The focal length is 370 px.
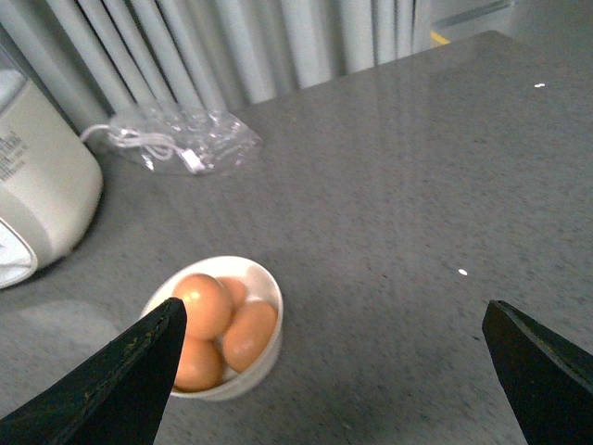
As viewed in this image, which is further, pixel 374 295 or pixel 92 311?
pixel 92 311

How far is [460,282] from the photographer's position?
308 mm

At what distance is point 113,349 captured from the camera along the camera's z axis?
0.077 m

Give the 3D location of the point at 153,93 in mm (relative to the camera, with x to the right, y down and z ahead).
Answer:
(-223, -208, 570)

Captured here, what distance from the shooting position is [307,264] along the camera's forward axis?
35.8cm

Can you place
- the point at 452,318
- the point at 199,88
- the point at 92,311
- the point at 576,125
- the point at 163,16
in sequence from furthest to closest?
1. the point at 199,88
2. the point at 163,16
3. the point at 576,125
4. the point at 92,311
5. the point at 452,318

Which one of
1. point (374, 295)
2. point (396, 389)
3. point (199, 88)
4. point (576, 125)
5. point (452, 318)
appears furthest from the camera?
point (199, 88)

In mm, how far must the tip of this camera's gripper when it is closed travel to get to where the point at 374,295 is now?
229

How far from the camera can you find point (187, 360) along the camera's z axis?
0.268 m

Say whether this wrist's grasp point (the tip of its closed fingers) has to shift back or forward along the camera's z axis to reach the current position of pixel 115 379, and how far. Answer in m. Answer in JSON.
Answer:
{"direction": "back", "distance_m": 0.031}

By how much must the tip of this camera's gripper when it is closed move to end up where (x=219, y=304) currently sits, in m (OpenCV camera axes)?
(-0.064, 0.033, 0.164)

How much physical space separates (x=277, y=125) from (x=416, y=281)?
0.334m

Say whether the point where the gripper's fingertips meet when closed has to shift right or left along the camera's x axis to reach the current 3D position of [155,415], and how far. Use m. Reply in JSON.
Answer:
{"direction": "left", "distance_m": 0.041}

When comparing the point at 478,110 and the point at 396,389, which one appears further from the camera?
the point at 478,110

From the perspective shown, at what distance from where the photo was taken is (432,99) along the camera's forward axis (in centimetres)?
50.7

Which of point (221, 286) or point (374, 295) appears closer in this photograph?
point (221, 286)

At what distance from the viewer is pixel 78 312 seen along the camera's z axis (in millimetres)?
381

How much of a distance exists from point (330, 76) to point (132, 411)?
25.14 inches

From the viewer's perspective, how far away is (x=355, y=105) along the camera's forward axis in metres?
0.543

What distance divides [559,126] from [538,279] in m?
0.220

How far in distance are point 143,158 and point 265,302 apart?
14.22 inches

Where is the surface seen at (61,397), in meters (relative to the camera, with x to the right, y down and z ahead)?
(-0.041, 0.030, 0.064)

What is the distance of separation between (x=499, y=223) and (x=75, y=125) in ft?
1.988

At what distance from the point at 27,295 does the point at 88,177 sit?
6.09 inches

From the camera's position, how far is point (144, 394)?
8.0 centimetres

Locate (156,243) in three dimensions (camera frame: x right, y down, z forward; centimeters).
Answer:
(-16.3, 1.9, 42.7)

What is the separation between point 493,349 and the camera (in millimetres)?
96
